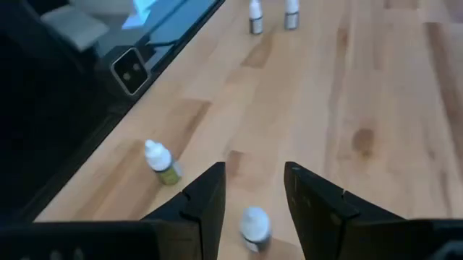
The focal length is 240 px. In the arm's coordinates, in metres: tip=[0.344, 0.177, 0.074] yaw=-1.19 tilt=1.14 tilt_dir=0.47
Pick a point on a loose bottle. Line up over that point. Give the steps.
Loose bottle: at (252, 227)
Going straight down, the gripper lands at: (267, 213)
Offset right in the image ≈ -0.008 m
Offset up in the image ≈ -0.009 m
Image right, in the arm's axes = (cos(yaw), sin(yaw)) = (cos(-1.19), sin(-1.19)) = (0.372, -0.928)
Image up, in the arm's axes = (-sin(yaw), cos(yaw)) = (0.928, 0.372)
Move = offset right · image right + offset up · image up = -0.008 · (0.372, -0.928) + (-0.009) · (0.928, 0.372) = (-0.011, 0.004) m
New position = tip + move = (0.344, 0.177) + (-0.011, 0.004) = (0.333, 0.181) m
Distance to move = √((-0.011)² + 0.004²) = 0.012 m
Lined up to begin with (within 0.02 m)? 0.012 < 0.02, so yes
